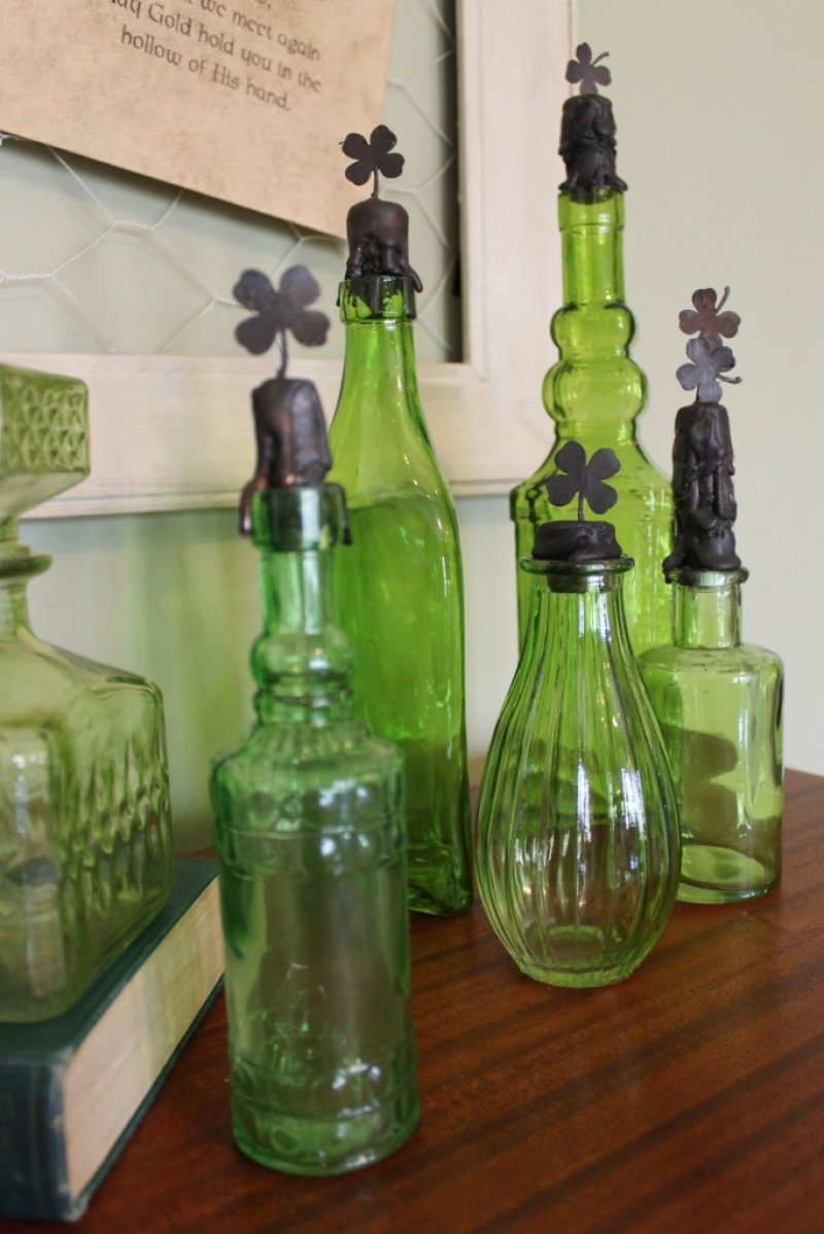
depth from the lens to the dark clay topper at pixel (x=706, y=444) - 22 inches
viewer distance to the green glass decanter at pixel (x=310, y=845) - 16 inches
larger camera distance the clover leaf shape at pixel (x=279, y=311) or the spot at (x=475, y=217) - The spot at (x=475, y=217)
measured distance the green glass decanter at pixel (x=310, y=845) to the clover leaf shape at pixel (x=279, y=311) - 5 inches
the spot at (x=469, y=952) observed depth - 21 inches
